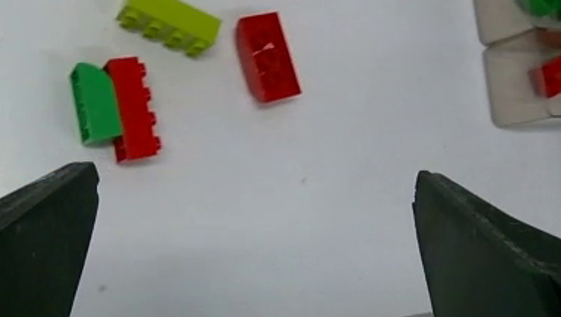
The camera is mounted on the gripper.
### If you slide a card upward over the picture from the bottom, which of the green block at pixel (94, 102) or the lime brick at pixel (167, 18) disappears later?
The lime brick

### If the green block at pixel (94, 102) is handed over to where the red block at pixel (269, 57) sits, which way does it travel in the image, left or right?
Right

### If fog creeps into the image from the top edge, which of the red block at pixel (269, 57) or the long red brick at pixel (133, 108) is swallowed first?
The red block

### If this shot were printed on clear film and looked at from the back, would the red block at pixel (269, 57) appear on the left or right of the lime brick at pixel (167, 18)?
Left

